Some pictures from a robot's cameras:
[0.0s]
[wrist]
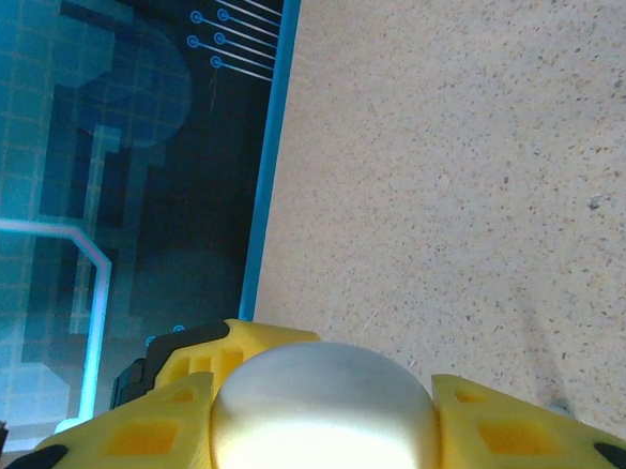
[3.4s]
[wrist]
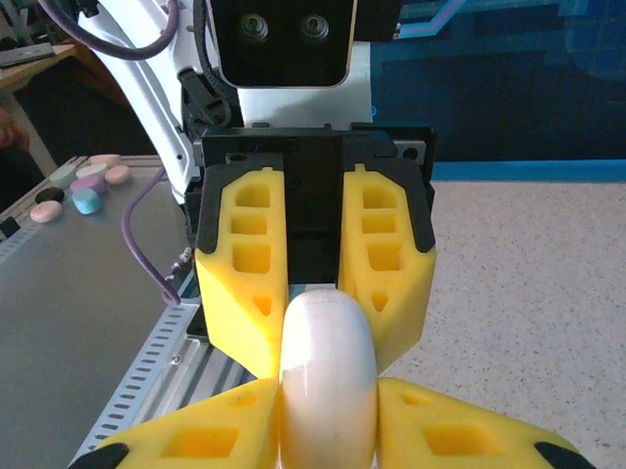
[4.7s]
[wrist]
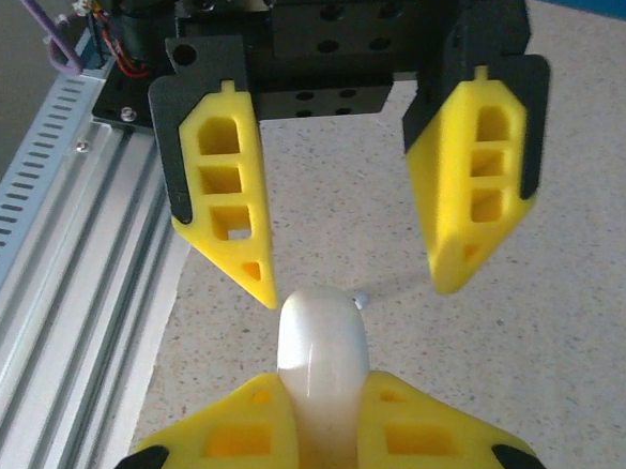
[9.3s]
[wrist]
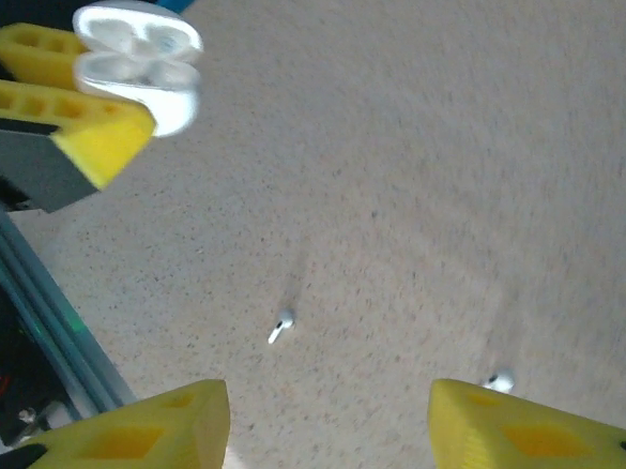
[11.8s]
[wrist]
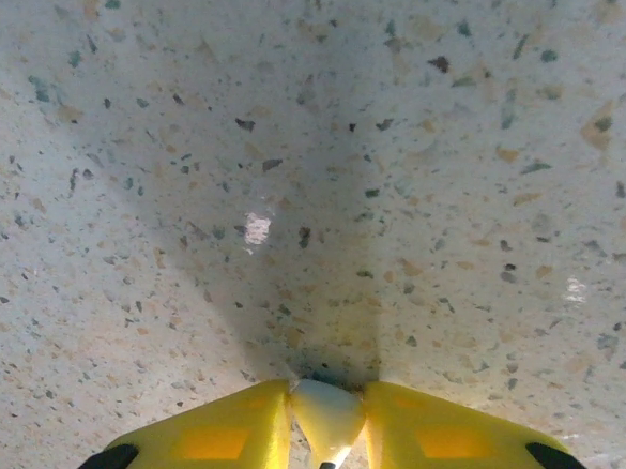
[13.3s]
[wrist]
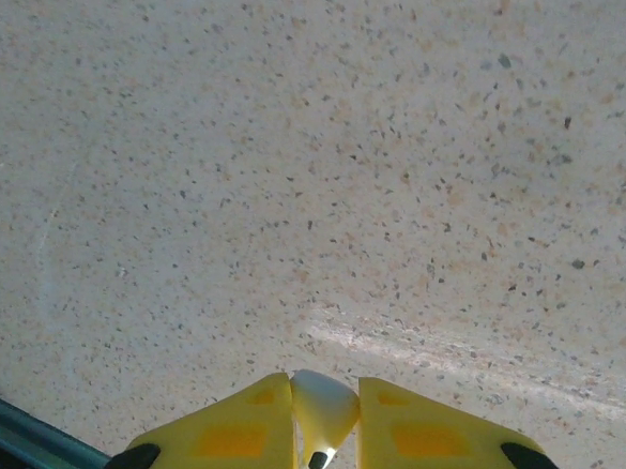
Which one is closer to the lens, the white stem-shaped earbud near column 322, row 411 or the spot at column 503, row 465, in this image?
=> The spot at column 503, row 465
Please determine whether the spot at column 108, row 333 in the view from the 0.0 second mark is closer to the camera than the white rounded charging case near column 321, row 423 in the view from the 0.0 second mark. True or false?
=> False
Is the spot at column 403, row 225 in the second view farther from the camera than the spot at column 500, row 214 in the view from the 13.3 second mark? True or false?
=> False
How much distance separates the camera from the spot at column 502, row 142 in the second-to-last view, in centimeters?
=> 6.0 cm
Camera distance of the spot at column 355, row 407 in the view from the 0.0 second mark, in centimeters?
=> 7.6 cm
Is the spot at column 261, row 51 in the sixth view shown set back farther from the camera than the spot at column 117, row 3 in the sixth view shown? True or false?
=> False
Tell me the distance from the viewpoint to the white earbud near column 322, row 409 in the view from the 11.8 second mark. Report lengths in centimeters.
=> 8.6 cm
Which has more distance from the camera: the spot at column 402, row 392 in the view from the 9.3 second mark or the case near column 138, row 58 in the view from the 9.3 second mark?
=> The spot at column 402, row 392 in the view from the 9.3 second mark
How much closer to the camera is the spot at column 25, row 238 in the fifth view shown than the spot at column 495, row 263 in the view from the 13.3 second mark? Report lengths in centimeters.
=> 5.9 cm
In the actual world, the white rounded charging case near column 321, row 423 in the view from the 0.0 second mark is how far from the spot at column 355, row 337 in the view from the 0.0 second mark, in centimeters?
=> 36.0 cm
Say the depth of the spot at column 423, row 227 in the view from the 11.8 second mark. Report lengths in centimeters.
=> 6.9 cm
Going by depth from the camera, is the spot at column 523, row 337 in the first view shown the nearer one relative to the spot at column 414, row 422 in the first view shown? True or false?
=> False
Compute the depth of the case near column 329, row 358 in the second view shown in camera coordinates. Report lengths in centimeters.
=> 8.3 cm
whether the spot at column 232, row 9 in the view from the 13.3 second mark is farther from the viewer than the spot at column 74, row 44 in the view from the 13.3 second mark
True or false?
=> False
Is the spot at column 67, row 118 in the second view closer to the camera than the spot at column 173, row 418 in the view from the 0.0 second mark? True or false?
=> False
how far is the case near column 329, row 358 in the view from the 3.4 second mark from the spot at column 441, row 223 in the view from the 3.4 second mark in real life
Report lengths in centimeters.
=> 53.2 cm
